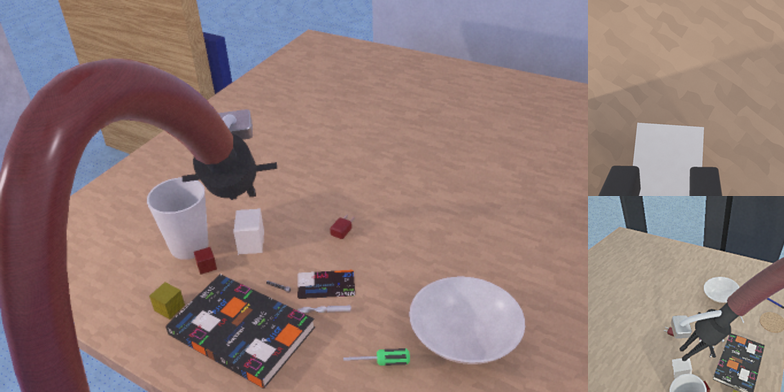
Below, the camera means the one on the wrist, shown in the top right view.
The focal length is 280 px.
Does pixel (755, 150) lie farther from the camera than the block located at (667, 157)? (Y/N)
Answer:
Y
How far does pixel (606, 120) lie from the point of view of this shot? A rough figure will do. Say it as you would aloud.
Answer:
Two hundred fourteen millimetres
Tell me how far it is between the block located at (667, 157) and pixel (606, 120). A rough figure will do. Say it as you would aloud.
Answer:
Seventy-six millimetres
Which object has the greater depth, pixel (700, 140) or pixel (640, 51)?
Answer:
Pixel (640, 51)
